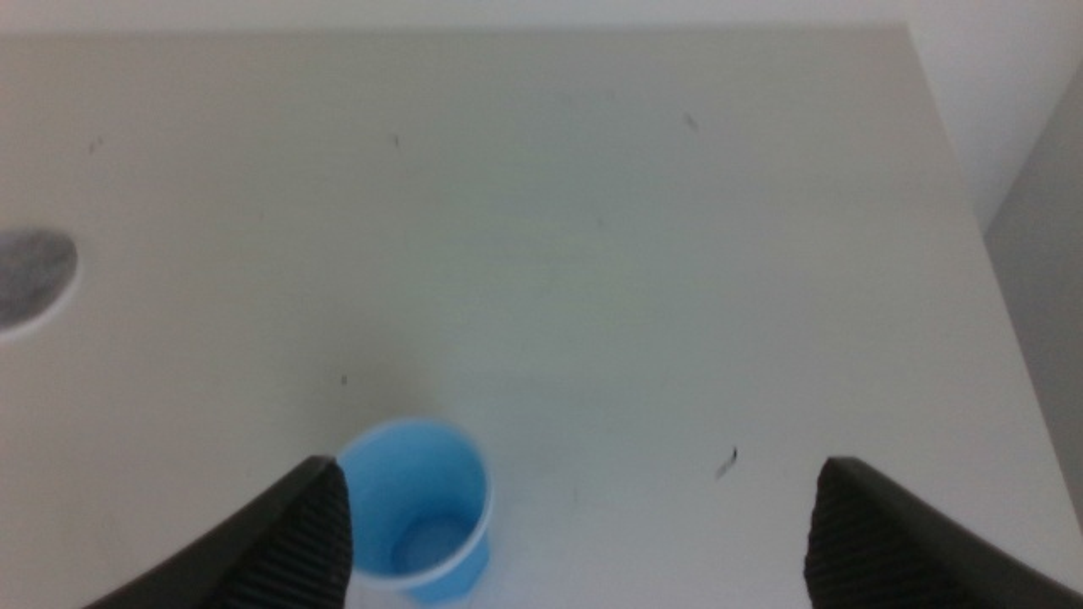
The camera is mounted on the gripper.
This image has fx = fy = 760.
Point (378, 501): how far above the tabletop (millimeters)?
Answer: 41
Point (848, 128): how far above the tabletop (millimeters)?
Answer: 0
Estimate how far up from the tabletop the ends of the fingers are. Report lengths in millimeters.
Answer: 239
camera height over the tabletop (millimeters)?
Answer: 354
